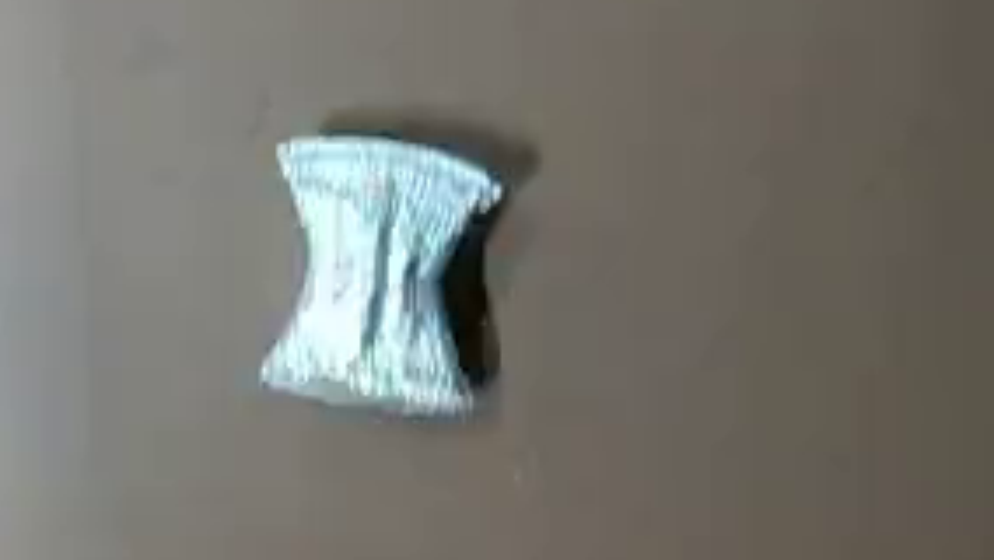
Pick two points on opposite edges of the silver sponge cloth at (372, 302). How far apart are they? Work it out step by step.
Actual size ≈ 12.1 cm
Opposite edges: (359, 404), (394, 141)
Size in the image = √((394 − 359)² + (404 − 141)²) = 265 px
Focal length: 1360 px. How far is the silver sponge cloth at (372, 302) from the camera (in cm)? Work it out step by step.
Distance from the camera = focal length × actual size / size in the image = 1360 × 12.1 / 265 = 62.1 cm
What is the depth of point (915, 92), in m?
0.565
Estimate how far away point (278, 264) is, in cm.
60.5
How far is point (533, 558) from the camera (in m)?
0.637
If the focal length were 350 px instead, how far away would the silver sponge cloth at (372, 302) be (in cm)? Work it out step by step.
Distance from the camera = focal length × actual size / size in the image = 350 × 12.1 / 265 = 16.0 cm
